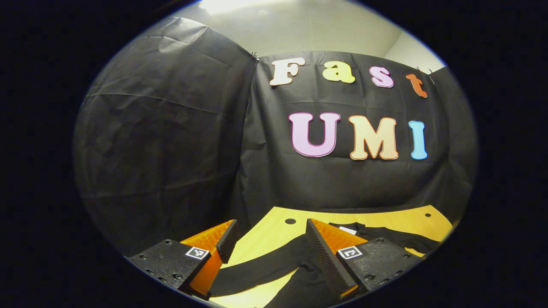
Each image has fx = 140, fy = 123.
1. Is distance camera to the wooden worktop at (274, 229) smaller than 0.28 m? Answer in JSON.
{"result": false}
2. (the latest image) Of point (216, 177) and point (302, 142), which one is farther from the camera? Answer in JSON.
{"result": "point (302, 142)"}
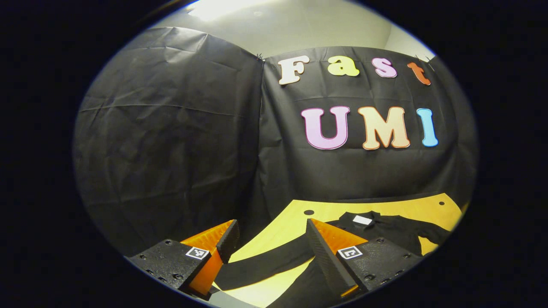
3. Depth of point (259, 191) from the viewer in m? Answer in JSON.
{"result_m": 1.013}
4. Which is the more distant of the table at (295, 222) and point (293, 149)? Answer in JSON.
{"result": "point (293, 149)"}
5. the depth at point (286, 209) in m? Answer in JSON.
{"result_m": 0.618}
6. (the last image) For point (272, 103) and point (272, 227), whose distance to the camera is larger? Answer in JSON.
{"result": "point (272, 103)"}
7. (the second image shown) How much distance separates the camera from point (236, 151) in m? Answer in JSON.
{"result_m": 0.737}
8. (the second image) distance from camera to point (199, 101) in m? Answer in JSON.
{"result_m": 0.522}
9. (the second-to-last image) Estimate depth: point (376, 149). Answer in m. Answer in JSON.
{"result_m": 0.630}
